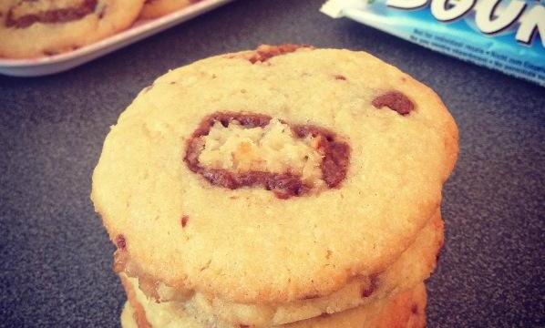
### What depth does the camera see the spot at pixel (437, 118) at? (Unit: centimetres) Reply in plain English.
Somewhere near 17.1 cm.

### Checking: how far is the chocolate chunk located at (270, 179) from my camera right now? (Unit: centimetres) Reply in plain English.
It's roughly 16.0 cm from the lens.

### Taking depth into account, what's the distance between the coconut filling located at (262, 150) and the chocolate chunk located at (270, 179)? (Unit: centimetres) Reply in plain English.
Just about 0.7 cm.

